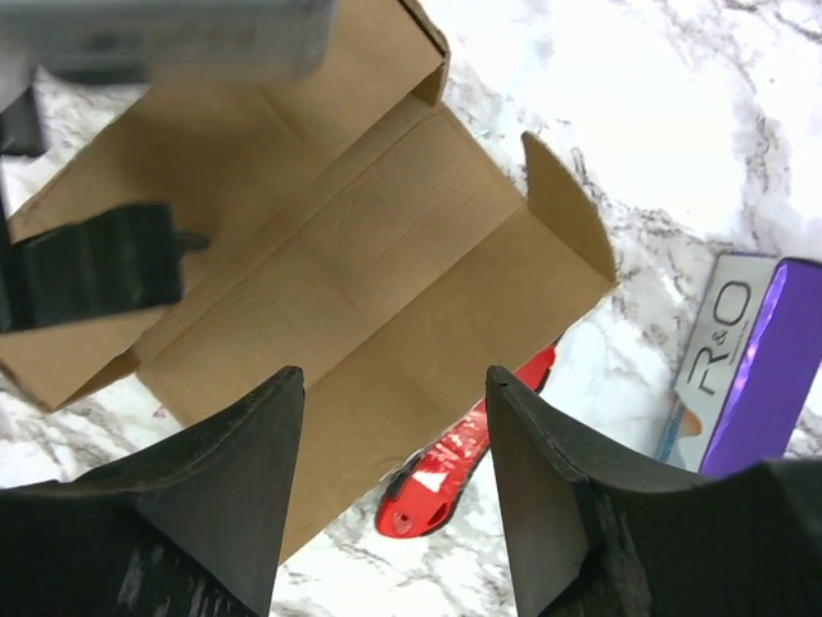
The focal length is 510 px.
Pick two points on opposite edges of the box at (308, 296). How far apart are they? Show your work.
Actual size ≈ 19.5 cm
Endpoints: (142, 98), (430, 442)
Size in the image = sqrt((430 - 142)^2 + (442 - 98)^2) = 449 px
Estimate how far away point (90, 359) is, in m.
0.214
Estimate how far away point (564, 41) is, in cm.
26.6
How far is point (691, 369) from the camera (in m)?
0.284
